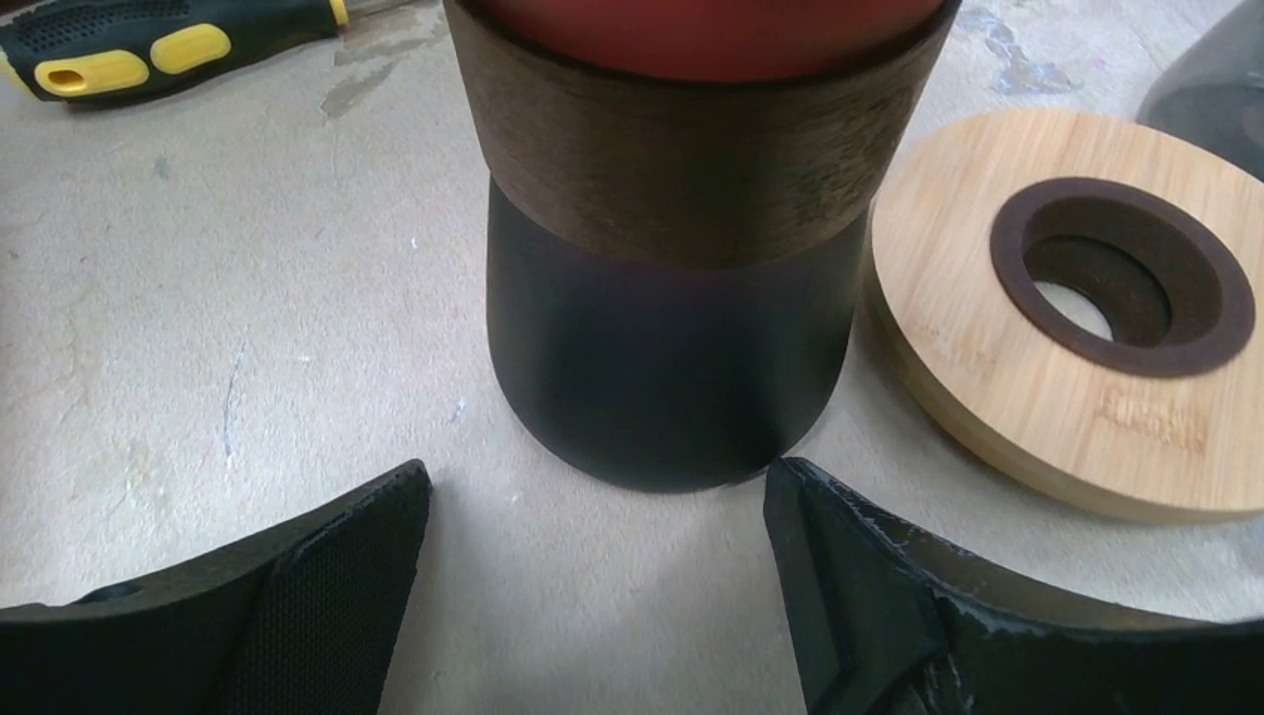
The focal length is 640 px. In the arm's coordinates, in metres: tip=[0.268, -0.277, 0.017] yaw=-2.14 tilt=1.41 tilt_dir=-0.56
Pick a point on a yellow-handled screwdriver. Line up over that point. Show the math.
Yellow-handled screwdriver: at (99, 51)
Spot straight below the gripper: (607, 467)
Gap right in the image: about -0.162 m
Gap up in the image: about 0.128 m
Image right, in the arm's axes = (cos(yaw), sin(yaw)) = (cos(-2.14), sin(-2.14)) = (-0.539, -0.842)
Image up, in the arm's axes = (-sin(yaw), cos(yaw)) = (0.842, -0.539)
Move = gap right * image right + gap up * image up = -0.162 * (-0.539, -0.842) + 0.128 * (0.842, -0.539) = (0.195, 0.067) m
New position = tip + move = (0.268, -0.277) + (0.195, 0.067) = (0.463, -0.210) m
Distance to move = sqrt(0.195^2 + 0.067^2) = 0.206 m
Lined up before moving (within 0.02 m)? 0.206 >= 0.02, so no
